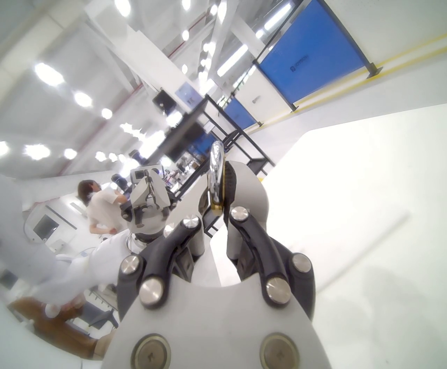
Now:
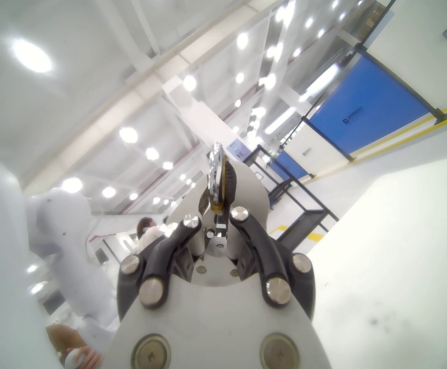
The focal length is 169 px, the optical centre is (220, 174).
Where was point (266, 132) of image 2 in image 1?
[218, 74]
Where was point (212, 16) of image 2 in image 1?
out of view
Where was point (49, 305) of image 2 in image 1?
[5, 280]
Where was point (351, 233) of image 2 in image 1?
[276, 181]
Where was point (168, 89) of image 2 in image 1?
[93, 13]
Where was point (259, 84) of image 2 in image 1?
[211, 12]
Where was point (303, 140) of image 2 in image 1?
[253, 86]
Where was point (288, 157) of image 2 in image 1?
[239, 104]
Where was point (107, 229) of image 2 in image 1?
[48, 193]
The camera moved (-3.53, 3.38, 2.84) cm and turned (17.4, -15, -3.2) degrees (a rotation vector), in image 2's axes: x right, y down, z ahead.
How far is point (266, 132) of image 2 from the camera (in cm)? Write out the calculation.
In image 1: (218, 74)
Lens distortion: small
Corrected for the turn = (218, 74) rotated by (-17.4, 15, 3.2) degrees = (265, 134)
Shift in y = 134 - 132 = 2 px, too small to triangulate
Depth by eye ≈ 662.3 cm
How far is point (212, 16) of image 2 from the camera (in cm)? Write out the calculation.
In image 1: out of view, so can't triangulate
Depth by eye ≈ 359.7 cm
